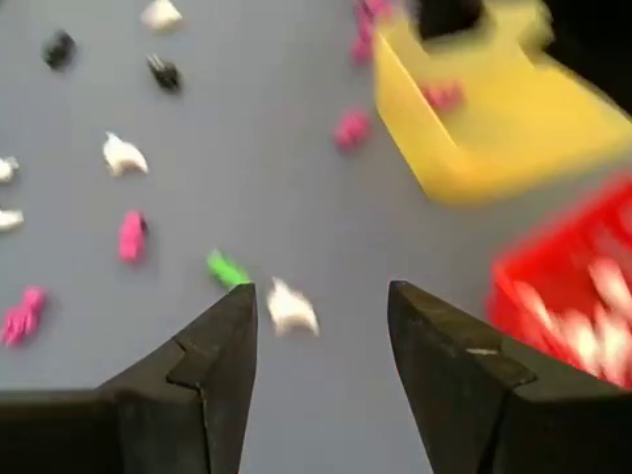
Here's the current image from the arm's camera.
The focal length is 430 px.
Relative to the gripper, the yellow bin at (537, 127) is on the right.
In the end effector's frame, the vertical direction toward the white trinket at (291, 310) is down.
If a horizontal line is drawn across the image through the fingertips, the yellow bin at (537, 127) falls above it.
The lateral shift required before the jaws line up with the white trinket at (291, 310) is 5 millimeters left.
